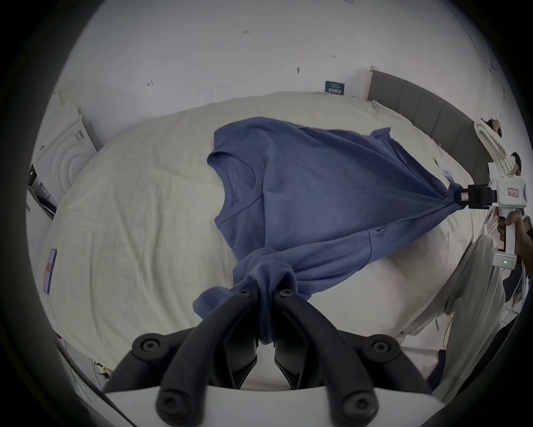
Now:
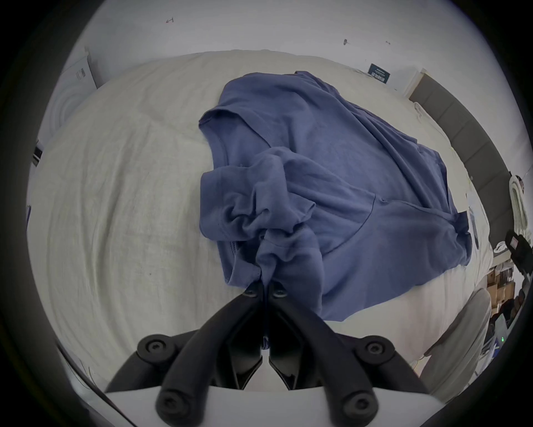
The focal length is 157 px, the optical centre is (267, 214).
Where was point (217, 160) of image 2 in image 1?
[223, 192]
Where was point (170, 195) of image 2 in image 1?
[199, 216]
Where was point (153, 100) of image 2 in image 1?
[164, 159]
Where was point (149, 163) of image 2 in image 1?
[179, 201]
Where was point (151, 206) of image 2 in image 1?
[188, 224]
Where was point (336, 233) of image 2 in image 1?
[301, 214]
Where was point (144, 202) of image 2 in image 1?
[182, 223]
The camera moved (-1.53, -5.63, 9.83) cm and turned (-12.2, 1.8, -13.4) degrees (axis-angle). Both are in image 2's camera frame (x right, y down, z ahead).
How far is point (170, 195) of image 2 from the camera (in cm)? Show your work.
In image 1: (199, 216)
Lens distortion: too large to triangulate
Depth by eye ≈ 13.8 cm
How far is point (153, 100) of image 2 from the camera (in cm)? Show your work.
In image 1: (164, 159)
Lens distortion: too large to triangulate
Depth by eye ≈ 20.5 cm
